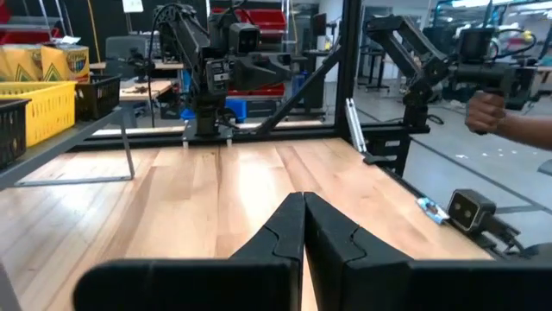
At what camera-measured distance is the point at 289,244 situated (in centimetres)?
6.6

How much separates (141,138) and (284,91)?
3.289 meters

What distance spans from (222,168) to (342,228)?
0.523 m

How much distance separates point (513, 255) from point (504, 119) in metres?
0.281

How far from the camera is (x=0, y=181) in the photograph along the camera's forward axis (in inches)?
9.29

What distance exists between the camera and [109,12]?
3508 mm

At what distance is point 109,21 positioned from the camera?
11.594 ft

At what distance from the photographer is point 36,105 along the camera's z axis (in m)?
0.296

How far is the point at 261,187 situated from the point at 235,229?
12.9 cm

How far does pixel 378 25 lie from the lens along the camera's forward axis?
77.0 centimetres

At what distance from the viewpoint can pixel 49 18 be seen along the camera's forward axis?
3386 mm

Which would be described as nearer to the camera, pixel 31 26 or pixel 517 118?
pixel 517 118

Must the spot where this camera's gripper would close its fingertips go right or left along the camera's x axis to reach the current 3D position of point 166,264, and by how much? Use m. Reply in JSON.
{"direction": "left", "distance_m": 0.024}

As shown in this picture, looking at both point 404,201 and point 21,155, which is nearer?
point 21,155

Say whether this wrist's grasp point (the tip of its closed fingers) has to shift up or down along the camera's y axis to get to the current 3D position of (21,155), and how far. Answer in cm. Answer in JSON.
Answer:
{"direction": "up", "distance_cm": 2.1}

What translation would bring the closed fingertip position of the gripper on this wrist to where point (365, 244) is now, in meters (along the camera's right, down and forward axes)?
(0.010, 0.001, -0.044)

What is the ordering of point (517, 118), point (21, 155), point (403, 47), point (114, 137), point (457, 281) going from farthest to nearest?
point (403, 47) > point (114, 137) > point (517, 118) > point (21, 155) > point (457, 281)

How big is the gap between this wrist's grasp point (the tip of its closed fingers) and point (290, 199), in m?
0.013

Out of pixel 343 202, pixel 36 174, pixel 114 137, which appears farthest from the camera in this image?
pixel 114 137

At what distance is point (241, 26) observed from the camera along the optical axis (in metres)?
0.518

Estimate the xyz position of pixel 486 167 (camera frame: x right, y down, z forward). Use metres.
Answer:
(1.963, 0.085, 2.601)

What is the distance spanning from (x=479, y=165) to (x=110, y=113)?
3109 mm

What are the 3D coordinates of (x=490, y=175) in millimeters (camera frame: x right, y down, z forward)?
(1877, 157, 2446)

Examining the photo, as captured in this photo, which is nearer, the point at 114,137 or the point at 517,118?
the point at 517,118

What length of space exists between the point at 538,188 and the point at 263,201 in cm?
278.1

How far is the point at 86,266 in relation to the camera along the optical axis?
12.64 inches

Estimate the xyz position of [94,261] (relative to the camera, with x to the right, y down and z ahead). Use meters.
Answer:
(-0.219, 0.123, 0.330)
